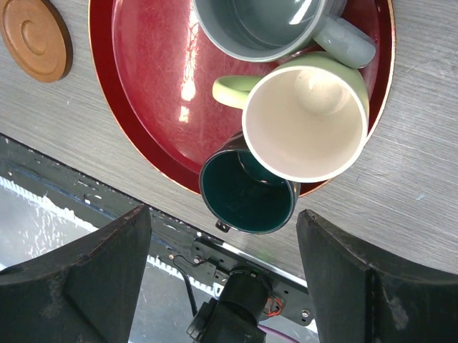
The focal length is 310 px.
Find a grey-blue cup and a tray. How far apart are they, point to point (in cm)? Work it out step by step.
Grey-blue cup: pixel (259, 30), depth ~ 27.3 cm
Tray: pixel (160, 63), depth ~ 33.8 cm
Offset across the image ~ 10.2 cm
Depth offset = 33.8 - 27.3 = 6.5 cm
Total distance = sqrt(offset across the image**2 + depth offset**2) = sqrt(10.2**2 + 6.5**2) = 12.1 cm
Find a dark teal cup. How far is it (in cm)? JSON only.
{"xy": [251, 198], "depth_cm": 33.0}
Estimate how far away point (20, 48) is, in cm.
40.2
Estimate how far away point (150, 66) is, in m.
0.345
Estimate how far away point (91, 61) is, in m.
0.377
